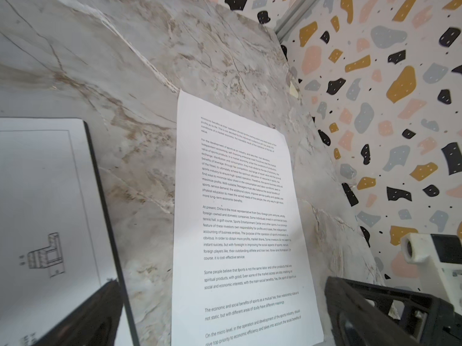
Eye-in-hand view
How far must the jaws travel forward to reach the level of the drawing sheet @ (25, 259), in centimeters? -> 3.9
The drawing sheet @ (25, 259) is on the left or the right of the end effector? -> left
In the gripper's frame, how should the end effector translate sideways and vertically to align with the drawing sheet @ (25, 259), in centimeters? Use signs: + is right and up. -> -13.3, -2.1
